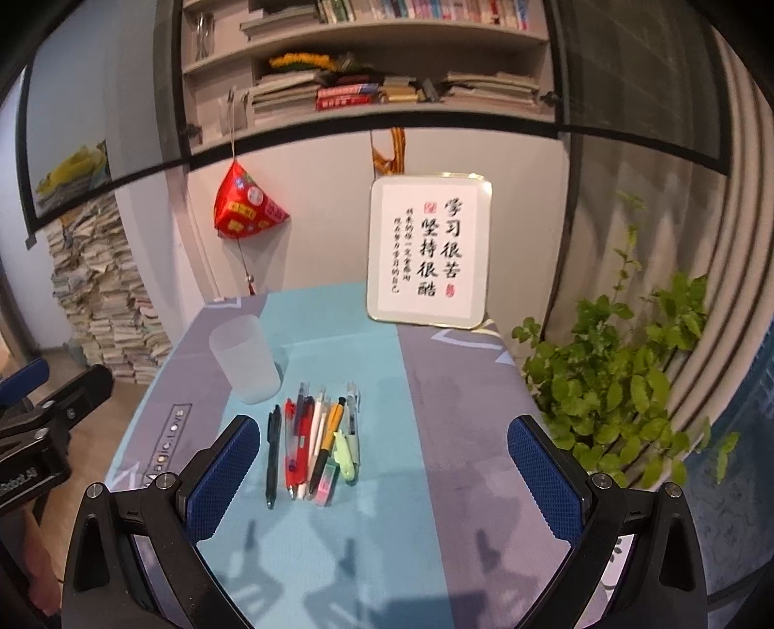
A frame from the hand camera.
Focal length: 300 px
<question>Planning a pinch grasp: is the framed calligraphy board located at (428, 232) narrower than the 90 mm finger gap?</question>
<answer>no</answer>
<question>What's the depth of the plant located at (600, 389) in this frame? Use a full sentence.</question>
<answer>From where the picture was taken, the plant located at (600, 389) is about 489 mm away.</answer>
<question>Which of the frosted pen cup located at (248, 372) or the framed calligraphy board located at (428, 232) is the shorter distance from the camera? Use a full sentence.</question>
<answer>In the depth comparison of the frosted pen cup located at (248, 372) and the framed calligraphy board located at (428, 232), the closer one is the frosted pen cup.</answer>
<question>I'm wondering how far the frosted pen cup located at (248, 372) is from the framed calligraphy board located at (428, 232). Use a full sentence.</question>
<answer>From the framed calligraphy board located at (428, 232) to the frosted pen cup located at (248, 372) it is 326 mm.</answer>
